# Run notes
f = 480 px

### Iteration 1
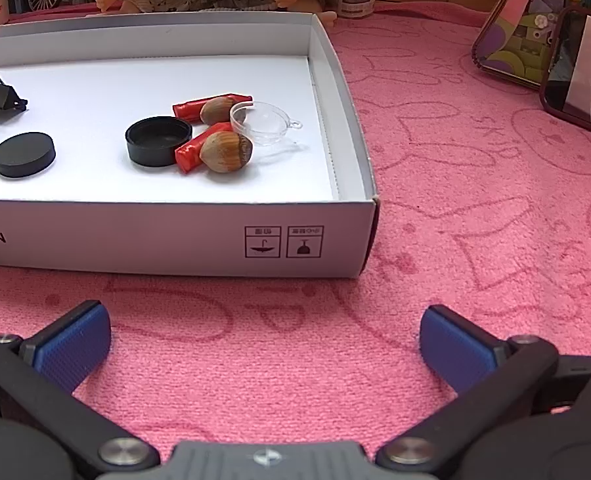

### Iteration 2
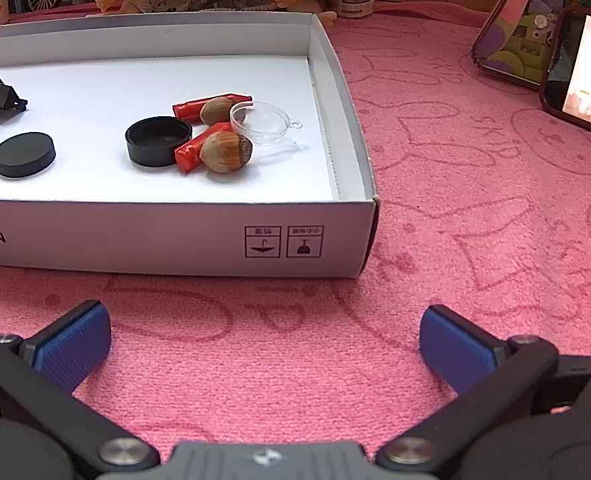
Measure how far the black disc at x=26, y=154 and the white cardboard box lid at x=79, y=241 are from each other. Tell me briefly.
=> Roughly 9.1 cm in a straight line.
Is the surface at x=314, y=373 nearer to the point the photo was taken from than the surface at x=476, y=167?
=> Yes.
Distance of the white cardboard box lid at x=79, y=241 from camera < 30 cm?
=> Yes.
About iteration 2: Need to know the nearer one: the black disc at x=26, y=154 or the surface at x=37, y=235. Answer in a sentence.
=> The surface at x=37, y=235 is closer to the camera.
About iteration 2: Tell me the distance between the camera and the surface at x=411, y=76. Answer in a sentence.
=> I'd estimate 33.1 cm.
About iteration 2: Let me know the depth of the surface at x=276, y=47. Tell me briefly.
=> Roughly 33.6 cm from the viewpoint.
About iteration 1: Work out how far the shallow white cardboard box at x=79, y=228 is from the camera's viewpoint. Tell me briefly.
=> Somewhere near 15.6 cm.
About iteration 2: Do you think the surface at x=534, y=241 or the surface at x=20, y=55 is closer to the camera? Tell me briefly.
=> Should be the surface at x=534, y=241.
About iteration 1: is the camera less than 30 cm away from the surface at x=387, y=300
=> Yes.
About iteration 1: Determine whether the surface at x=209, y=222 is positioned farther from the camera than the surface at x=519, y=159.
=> No.
